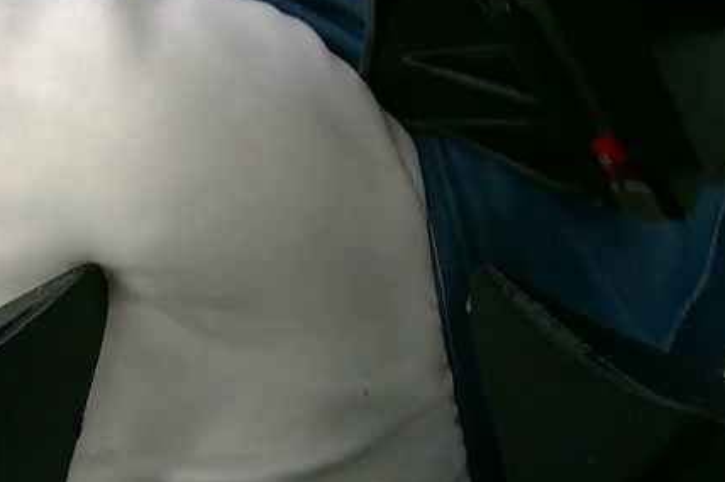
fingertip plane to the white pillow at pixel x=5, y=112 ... 0.02 metres
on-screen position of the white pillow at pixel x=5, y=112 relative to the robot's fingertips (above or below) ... above
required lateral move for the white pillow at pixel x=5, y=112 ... left
